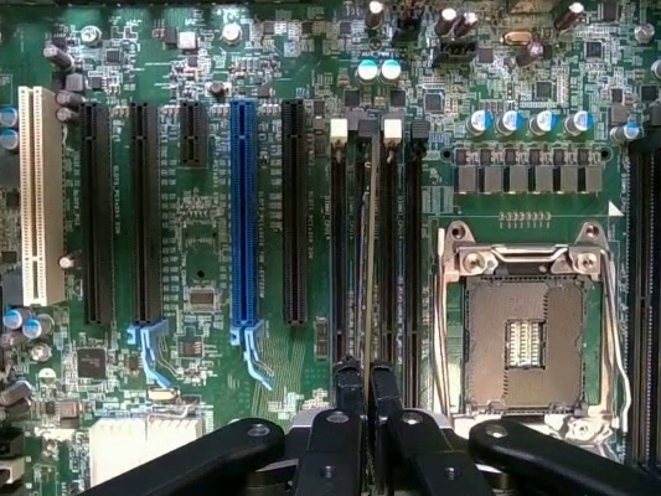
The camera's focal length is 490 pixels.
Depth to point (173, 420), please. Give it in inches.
7.9
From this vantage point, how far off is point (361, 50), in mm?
200
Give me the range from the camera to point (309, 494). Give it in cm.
7.9
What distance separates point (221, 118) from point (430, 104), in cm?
8.7
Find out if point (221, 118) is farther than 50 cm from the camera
no
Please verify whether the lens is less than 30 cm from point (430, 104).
yes
